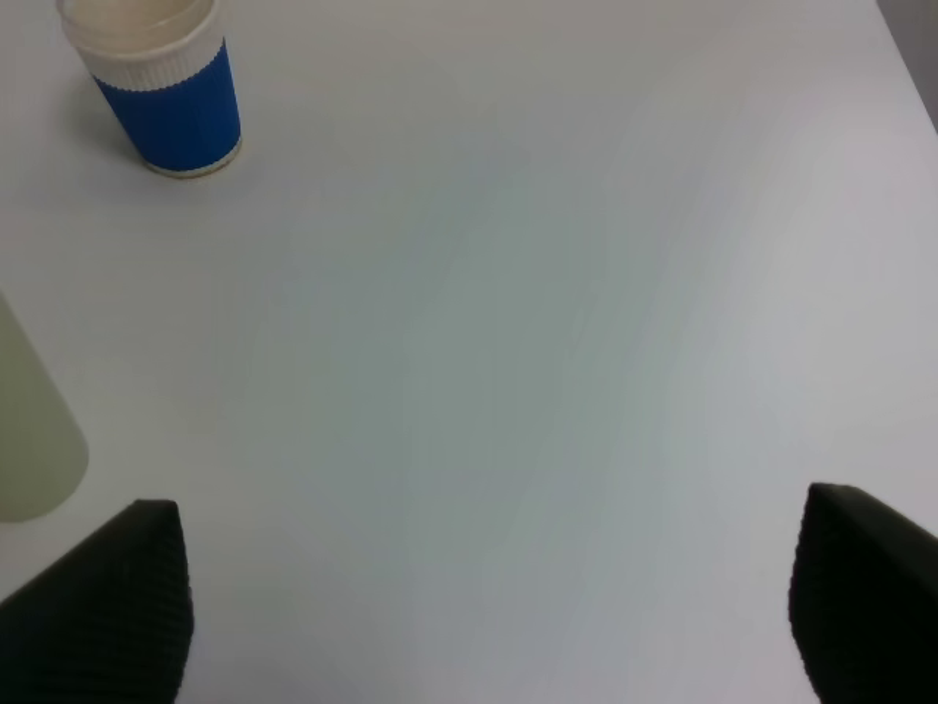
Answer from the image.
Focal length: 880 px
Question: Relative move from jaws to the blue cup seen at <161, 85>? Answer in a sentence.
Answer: Relative to the jaws and in their own frame, the blue cup seen at <161, 85> is 15 centimeters left, 3 centimeters up and 35 centimeters forward.

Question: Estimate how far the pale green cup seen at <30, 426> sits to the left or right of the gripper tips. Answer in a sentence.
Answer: Relative to the jaws, the side-to-side position of the pale green cup seen at <30, 426> is 17 centimeters left.

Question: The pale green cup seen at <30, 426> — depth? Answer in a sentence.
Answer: The camera depth at the pale green cup seen at <30, 426> is 34 centimeters.

